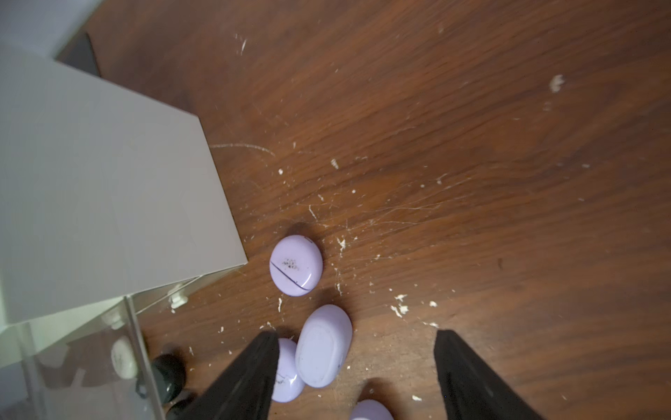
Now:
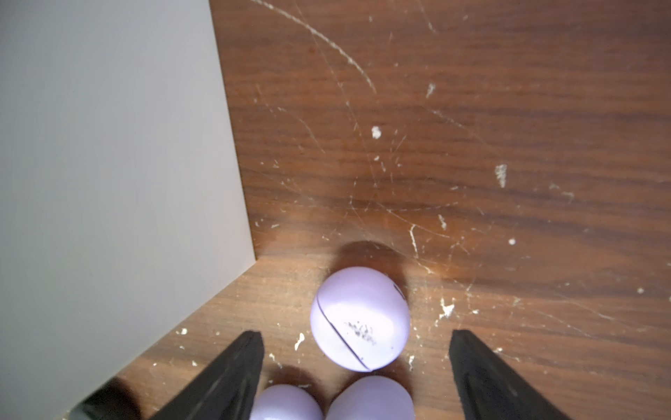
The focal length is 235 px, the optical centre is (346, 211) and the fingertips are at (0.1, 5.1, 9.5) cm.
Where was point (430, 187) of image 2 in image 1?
[309, 184]
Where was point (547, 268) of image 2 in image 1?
[375, 196]
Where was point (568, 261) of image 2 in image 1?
[382, 188]
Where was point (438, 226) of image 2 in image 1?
[320, 200]
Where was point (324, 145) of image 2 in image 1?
[263, 187]
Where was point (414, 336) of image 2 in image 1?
[333, 269]
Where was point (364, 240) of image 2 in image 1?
[292, 224]
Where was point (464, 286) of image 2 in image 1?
[344, 226]
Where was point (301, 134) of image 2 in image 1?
[253, 187]
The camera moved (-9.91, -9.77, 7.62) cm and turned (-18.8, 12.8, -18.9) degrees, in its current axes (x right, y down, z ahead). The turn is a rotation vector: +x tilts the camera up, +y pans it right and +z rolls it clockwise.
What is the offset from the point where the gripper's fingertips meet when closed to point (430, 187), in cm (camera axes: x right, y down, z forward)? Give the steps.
Match in image 1: (309, 184)
Lens distortion: small
Without the rotation = (309, 184) rotated by (18.8, -12.8, 18.9) degrees = (273, 74)
Parallax in x = 273 - 430 = -157 px
Pixels from centre = 273 - 346 = -73 px
Depth = (focal length * move right - pixels from centre * move ahead) / parallax = (235 * (-9.91) - (-73) * 7.62) / (-157) = (-2328.85 - (-556.26)) / (-157) = -1772.59 / (-157) = 11.3 cm
Right of the camera = (x - centre x) * depth / focal length = (430 - 346) * 11.3 / 235 = 4.0 cm
Down from the camera = (y - centre y) * depth / focal length = (187 - 211) * 11.3 / 235 = -1.2 cm
From the fingertips = (right, down, depth) - fingertips = (4.0, -1.2, 11.3) - (0.1, 5.1, 9.5) = (3.9, -6.3, 1.8) cm
If I closed now, would that point be between the fingertips? no
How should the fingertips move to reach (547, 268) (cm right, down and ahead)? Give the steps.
Match in image 1: (375, 196)
Lens distortion: small
Without the rotation = (375, 196) rotated by (18.8, -12.8, 18.9) degrees = (340, 118)
Parallax in x = 340 - 547 = -207 px
Pixels from centre = 340 - 346 = -6 px
Depth = (focal length * move right - pixels from centre * move ahead) / parallax = (235 * (-9.91) - (-6) * 7.62) / (-207) = (-2328.85 - (-45.72)) / (-207) = -2283.13 / (-207) = 11.0 cm
Right of the camera ~ 9.4 cm
Down from the camera ~ 2.5 cm
From the fingertips = (right, down, depth) - fingertips = (9.4, 2.5, 11.0) - (0.1, 5.1, 9.5) = (9.3, -2.6, 1.5) cm
If I closed now, would that point be between the fingertips? no
